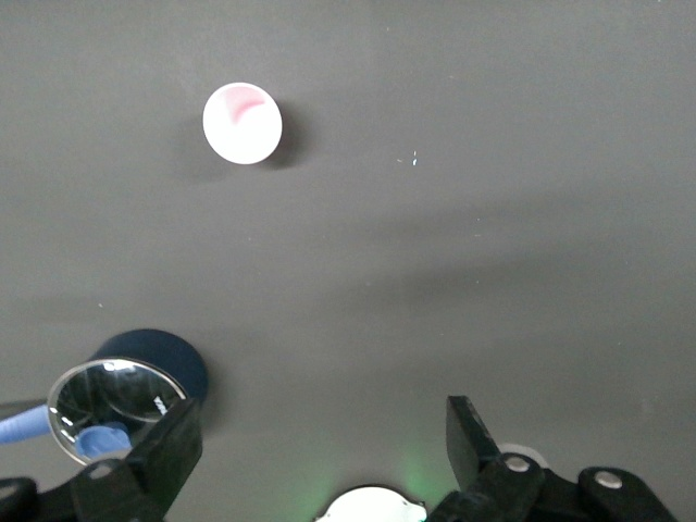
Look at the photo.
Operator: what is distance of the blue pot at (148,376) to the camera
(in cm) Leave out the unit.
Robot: 50.0
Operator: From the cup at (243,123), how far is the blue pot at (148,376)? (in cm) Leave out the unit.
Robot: 32.0
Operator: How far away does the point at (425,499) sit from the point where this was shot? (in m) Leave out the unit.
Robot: 0.694
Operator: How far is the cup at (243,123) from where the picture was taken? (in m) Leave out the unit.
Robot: 0.488
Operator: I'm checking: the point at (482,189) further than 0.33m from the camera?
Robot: yes
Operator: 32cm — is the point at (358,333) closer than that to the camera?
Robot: no
